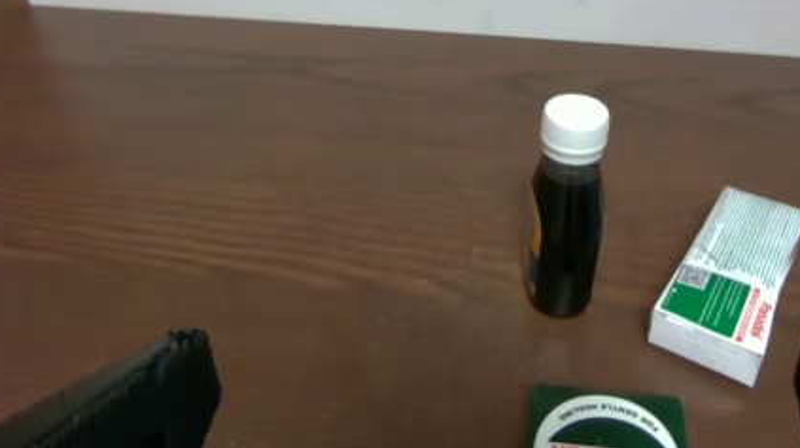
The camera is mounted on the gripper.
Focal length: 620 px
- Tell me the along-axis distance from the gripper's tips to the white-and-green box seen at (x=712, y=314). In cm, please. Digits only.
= 14.9
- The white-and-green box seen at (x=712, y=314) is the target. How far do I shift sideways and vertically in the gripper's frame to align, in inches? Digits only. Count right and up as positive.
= 4.0, -5.0
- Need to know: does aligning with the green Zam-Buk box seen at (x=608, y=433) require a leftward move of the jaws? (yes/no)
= No
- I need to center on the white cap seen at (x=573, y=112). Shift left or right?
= right
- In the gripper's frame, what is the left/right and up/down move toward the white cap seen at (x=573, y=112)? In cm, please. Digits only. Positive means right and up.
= 3.6, -3.6
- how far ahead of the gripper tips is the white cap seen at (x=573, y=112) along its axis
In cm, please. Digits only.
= 17.6
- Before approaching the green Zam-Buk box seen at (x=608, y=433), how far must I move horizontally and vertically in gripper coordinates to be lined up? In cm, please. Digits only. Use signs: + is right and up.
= 4.5, -13.3
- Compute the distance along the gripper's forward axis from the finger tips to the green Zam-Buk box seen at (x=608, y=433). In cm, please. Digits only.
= 9.1
